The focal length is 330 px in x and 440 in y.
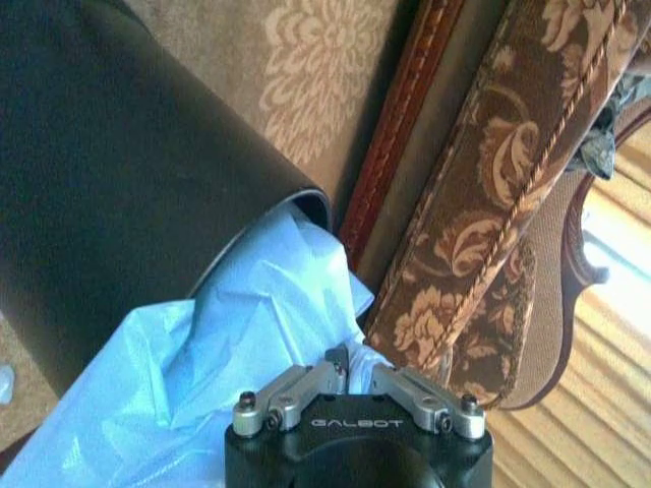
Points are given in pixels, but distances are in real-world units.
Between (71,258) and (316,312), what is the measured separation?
5.89 inches

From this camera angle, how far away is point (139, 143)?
0.212 metres

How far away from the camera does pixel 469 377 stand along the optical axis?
1.585m

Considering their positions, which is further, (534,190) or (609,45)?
(534,190)

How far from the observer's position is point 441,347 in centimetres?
86.6

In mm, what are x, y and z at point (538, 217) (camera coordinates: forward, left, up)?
(1464, -928, 102)

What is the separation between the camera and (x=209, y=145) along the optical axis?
0.218m

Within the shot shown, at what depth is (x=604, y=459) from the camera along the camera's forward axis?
7.182ft

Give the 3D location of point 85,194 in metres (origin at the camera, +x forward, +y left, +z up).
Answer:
(0.203, 0.150, 0.025)

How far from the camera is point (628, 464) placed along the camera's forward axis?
2.118m

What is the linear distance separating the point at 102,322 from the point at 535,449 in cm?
300.4

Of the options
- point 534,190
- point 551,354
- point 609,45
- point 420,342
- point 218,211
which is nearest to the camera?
point 218,211

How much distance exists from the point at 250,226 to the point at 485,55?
0.616m

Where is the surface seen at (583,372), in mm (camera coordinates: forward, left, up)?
(2122, -1638, -606)

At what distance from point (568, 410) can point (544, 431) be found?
224mm

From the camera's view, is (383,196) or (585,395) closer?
(383,196)

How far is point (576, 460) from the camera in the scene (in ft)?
7.527

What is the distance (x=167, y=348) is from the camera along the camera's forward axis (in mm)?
165

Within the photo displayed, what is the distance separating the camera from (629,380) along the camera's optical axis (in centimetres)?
199.6

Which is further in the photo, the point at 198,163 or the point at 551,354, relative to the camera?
the point at 551,354

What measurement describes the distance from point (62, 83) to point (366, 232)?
76.1 cm

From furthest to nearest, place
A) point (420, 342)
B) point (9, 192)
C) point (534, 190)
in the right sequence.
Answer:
point (420, 342) > point (534, 190) > point (9, 192)

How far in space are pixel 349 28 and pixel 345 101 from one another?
0.144 m
